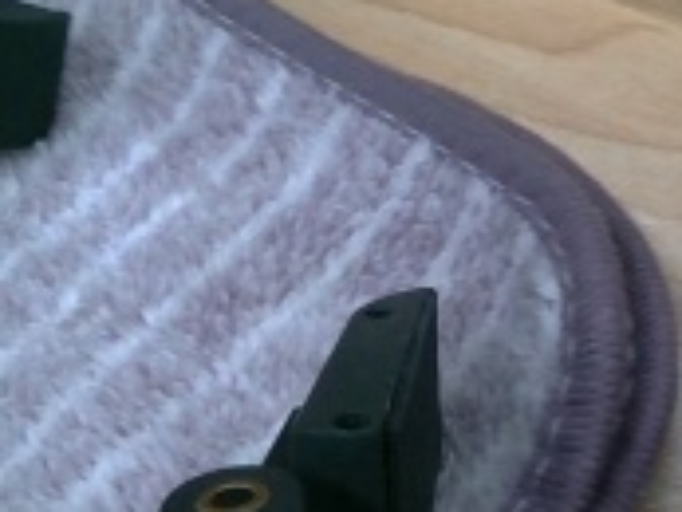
How far away does the point at (289, 187) sit from the point where this was shot? Reply in plain English. From where the picture was taken, the point at (289, 187) is about 0.117 metres away.
What's nearer the camera in this picture, the point at (620, 72) or the point at (321, 431)? Reply in plain English. Weighing the point at (620, 72) against the point at (321, 431) for camera distance, the nearer is the point at (321, 431).
is the point at (348, 13) nearer to camera compared to the point at (167, 344)
True or false? false
What is the true 3D distance from the point at (179, 88) to the point at (321, 431)? Reply in plain English. Straight-line distance, the point at (179, 88) to the point at (321, 431): 0.091 metres.
How far apart, point to point, are the point at (348, 13) and the point at (151, 482)? Reply in plain English. A string stretched from the point at (348, 13) to the point at (151, 482) would measure 0.100 metres.
what depth is the point at (151, 482) at
Reply in plain English. The point at (151, 482) lies at roughly 0.100 metres from the camera.
I need the actual distance from the point at (620, 72) to the point at (289, 187), not the on-screen one. Reply in plain English. As the crow flies, the point at (620, 72) to the point at (289, 187) is 0.061 metres.
If I'm looking through this camera, how far away is the point at (179, 88)? Reply in plain English. The depth of the point at (179, 88) is 0.148 metres.
